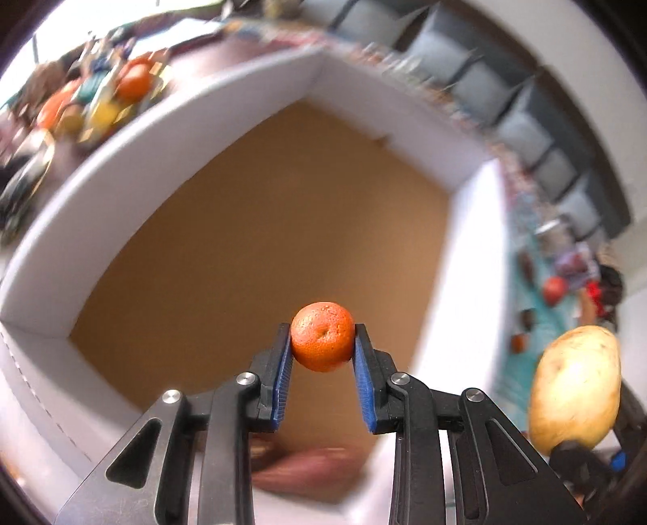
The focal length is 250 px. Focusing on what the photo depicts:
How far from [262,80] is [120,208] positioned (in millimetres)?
196

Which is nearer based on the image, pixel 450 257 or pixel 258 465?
pixel 258 465

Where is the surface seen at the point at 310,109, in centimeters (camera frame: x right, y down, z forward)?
(-1.5, -24.1, 32.7)

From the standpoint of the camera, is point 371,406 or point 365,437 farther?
point 365,437

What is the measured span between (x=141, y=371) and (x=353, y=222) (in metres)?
0.247

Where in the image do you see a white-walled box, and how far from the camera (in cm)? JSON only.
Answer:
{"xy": [121, 170], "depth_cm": 12.6}

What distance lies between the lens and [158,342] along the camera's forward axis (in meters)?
0.158

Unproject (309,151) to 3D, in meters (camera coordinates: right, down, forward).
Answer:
(-0.013, -0.144, 0.286)

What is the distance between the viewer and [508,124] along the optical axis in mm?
822

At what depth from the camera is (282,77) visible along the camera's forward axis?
0.788 ft

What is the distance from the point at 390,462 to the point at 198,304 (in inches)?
8.12

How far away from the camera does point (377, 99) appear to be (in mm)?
294

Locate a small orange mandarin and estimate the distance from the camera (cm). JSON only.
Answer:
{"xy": [322, 343], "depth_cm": 10.6}

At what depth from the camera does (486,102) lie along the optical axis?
0.801m

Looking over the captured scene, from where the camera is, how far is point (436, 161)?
0.324m

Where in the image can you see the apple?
[574, 387]

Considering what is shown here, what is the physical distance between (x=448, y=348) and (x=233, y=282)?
194 mm

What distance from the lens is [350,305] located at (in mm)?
225

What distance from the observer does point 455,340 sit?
18.8 cm
